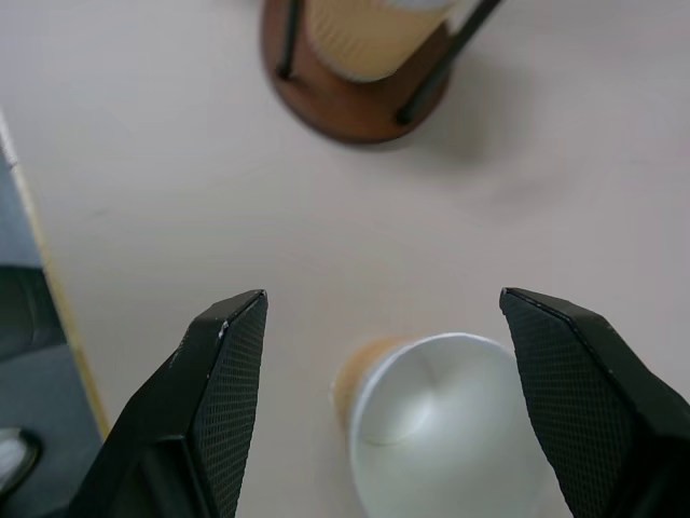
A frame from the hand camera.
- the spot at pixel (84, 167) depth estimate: 0.20 metres
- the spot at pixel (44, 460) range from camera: 0.79 metres
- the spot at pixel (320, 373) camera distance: 0.22 metres
